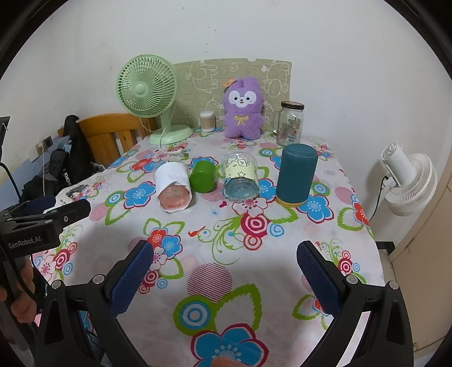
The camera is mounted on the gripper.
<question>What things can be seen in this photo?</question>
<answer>A flowered tablecloth on a table with cups or cans, a dark green cylinder, a glass jar, a purple plush toy and a green fan, plus a white fan, a wooden chair and a camera around it.</answer>
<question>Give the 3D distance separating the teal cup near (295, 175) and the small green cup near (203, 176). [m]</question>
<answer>roughly 0.167 meters</answer>
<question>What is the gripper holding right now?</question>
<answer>Nothing</answer>
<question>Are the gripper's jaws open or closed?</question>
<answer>Open</answer>
